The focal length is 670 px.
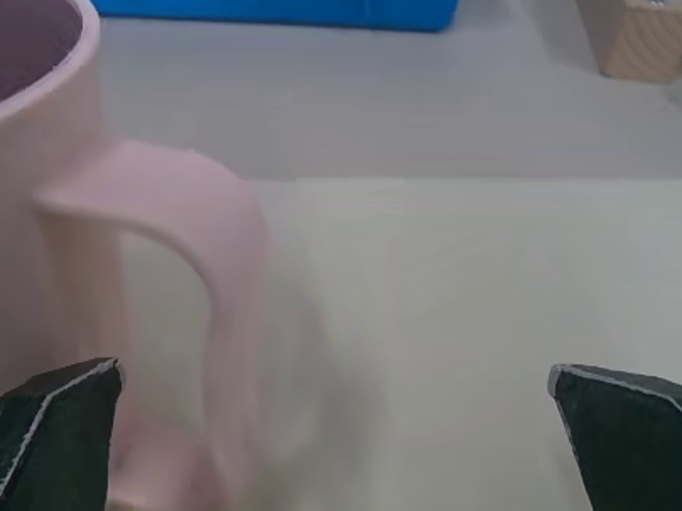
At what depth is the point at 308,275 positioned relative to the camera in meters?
0.20

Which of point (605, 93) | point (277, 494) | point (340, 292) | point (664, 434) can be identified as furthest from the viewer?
point (605, 93)

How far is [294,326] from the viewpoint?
18.3 cm

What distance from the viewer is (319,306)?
190 mm

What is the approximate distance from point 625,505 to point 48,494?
0.07 meters

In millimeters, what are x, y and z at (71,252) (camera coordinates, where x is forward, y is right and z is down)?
(96, -40, -1)

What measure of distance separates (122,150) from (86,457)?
0.04 metres

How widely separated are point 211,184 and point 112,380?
3.4 centimetres

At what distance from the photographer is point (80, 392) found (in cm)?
8.2

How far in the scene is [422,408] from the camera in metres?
0.17

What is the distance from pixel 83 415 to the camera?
0.08 metres

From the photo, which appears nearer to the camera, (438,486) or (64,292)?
(64,292)

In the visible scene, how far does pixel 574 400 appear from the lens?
0.320ft

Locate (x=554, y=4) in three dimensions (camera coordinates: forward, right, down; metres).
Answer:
(0.415, 0.125, -0.148)

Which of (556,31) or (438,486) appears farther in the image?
(556,31)

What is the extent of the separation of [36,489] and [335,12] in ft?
1.07

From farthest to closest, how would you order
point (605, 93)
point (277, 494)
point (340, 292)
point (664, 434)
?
1. point (605, 93)
2. point (340, 292)
3. point (277, 494)
4. point (664, 434)

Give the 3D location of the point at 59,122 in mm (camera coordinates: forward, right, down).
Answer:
(87, -37, -18)

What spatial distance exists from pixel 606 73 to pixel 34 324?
315mm

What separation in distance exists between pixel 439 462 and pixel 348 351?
39 mm

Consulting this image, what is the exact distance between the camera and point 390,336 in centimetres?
18.4

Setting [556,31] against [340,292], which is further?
[556,31]

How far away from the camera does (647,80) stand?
0.34 m
